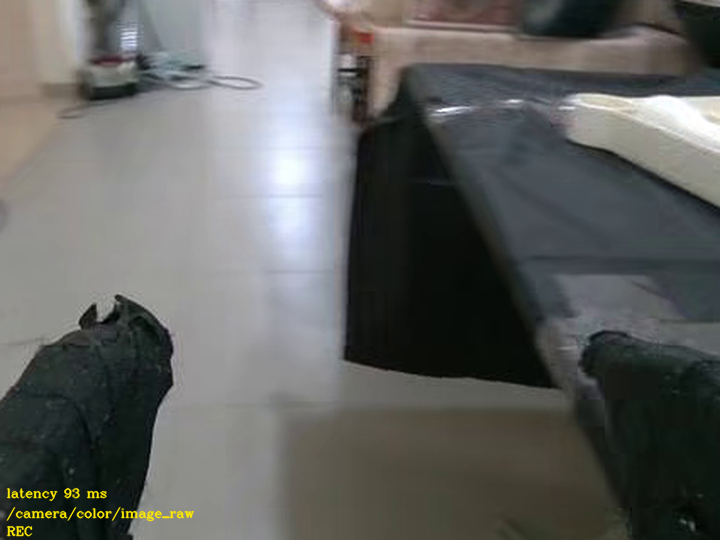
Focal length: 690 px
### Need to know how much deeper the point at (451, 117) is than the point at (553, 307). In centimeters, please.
Seen from the camera, the point at (451, 117) lies further off than the point at (553, 307) by about 29.3 centimeters.

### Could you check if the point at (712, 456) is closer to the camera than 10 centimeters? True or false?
True.

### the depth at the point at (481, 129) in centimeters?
Looking through the camera, the point at (481, 129) is about 61.2 centimeters away.

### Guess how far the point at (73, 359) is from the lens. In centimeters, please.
The range from the camera to the point at (73, 359) is 8.2 centimeters.

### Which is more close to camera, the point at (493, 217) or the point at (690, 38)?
Comparing how far the point at (493, 217) and the point at (690, 38) are from the camera, the nearer is the point at (493, 217).

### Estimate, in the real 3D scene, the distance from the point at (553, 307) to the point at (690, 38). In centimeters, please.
The point at (553, 307) and the point at (690, 38) sit about 79.5 centimeters from each other.

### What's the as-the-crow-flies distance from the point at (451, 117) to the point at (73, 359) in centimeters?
In the real scene, the point at (451, 117) and the point at (73, 359) are separated by 59.5 centimeters, point to point.

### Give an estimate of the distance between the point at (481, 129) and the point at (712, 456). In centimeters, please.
distance from the point at (481, 129) to the point at (712, 456) is roughly 56.0 centimeters

